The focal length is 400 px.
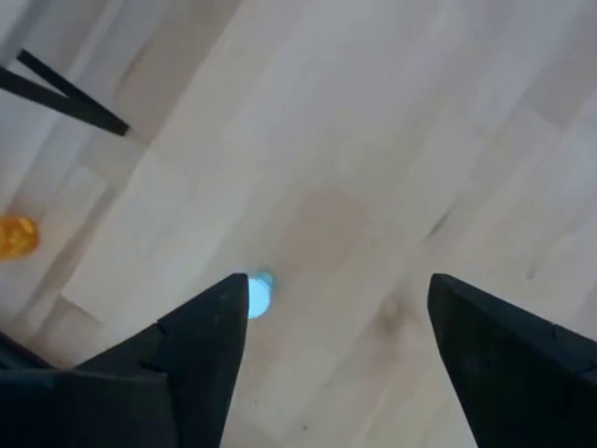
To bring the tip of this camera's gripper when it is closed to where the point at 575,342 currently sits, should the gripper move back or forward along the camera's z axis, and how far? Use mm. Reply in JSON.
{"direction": "back", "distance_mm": 41}

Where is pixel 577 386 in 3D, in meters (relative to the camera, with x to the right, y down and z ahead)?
(0.039, 0.023, 0.055)

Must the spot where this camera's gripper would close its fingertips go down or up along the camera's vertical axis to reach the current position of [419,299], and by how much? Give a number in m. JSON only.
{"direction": "down", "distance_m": 0.043}

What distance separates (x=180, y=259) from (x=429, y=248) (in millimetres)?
211

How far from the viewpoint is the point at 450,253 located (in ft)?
1.101

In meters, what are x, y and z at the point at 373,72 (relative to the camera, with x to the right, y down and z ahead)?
(0.062, -0.124, 0.332)

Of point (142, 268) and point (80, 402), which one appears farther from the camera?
point (142, 268)

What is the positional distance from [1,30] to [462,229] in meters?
0.329

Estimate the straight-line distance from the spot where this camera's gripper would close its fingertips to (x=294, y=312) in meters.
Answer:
0.240

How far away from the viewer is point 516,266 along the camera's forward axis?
1.095 feet

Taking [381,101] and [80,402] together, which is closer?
[80,402]

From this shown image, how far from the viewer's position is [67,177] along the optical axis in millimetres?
345

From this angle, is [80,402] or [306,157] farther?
[306,157]

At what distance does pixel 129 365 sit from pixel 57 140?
350 millimetres

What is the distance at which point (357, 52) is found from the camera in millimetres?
332

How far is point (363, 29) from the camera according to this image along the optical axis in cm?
33.1

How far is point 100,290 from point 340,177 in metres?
0.229

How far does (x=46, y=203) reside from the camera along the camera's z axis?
1.137 ft

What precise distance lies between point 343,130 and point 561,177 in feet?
0.602

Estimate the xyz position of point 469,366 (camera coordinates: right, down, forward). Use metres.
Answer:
(0.035, 0.029, 0.082)

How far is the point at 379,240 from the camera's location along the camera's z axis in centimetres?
33.7

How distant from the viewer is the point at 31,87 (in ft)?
0.735

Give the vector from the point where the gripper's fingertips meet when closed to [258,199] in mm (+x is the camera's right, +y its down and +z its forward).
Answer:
(-44, -41, 231)

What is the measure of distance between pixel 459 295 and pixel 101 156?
33.4 cm

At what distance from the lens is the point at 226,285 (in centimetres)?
9.7
